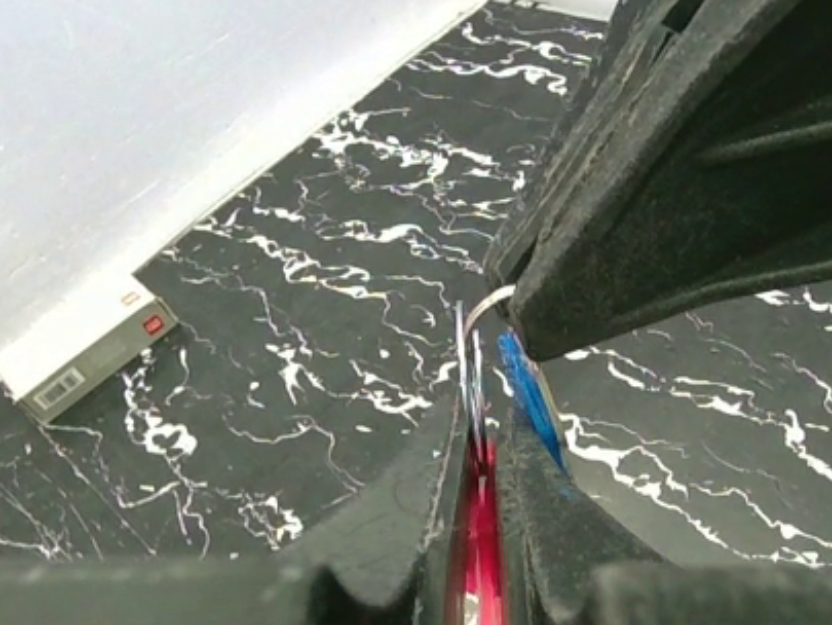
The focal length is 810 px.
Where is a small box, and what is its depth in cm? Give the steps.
Pixel: (111, 321)
Edge pixels: (13, 395), (149, 291)
Span in pixels = √((149 - 13)² + (395 - 291)²) = 171 px
Physical span ≈ 11.0 cm
Distance from the camera = focal length · physical span / span in pixels = 810 · 11.0 / 171 = 52.1 cm
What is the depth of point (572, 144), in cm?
12.0
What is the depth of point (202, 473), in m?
0.493
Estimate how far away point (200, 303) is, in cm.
60.7
